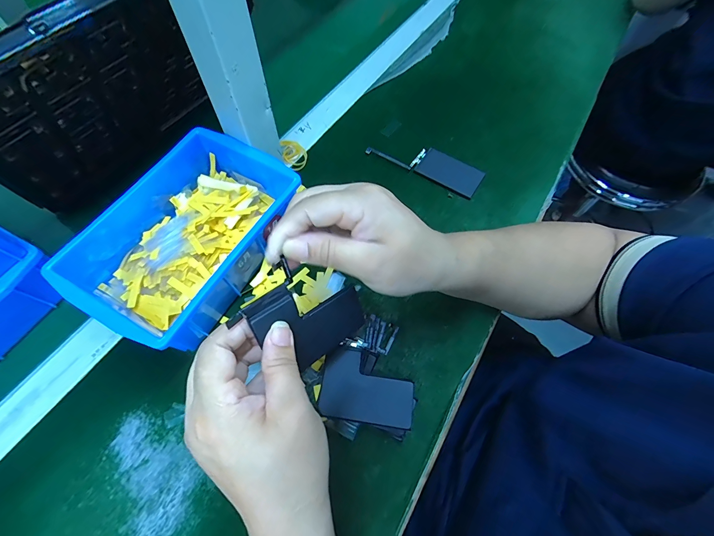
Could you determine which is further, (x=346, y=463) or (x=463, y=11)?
(x=463, y=11)

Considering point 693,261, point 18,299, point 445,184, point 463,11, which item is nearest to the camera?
point 693,261

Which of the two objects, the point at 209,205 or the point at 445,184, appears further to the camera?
the point at 445,184

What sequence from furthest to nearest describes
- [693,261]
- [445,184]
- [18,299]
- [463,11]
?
1. [463,11]
2. [445,184]
3. [18,299]
4. [693,261]

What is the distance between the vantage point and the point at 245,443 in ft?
0.481

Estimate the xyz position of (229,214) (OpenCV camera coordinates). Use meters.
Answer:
(-0.132, -0.056, 0.322)

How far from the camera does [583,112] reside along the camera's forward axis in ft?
1.493

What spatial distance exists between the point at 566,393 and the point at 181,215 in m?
0.387

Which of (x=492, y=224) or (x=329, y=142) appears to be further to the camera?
(x=329, y=142)

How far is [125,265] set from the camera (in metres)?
0.309

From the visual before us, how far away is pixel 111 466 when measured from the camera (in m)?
0.253

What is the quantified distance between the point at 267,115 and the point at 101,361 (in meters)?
0.284

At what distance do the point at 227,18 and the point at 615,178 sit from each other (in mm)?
923

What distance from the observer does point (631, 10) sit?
0.596 metres

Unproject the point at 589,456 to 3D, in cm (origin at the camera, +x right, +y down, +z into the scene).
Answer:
(14.7, 11.9, 19.7)

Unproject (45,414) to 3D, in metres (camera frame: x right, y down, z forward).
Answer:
(-0.267, 0.126, 0.268)

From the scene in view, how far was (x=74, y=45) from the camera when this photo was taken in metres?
0.217

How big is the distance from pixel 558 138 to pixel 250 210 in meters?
0.440

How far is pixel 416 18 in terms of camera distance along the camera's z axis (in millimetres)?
548

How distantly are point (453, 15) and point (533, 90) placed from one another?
21.7 centimetres

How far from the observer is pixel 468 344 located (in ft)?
0.993

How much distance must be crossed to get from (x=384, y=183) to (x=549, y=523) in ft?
1.107

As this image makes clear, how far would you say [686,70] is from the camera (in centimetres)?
59.5
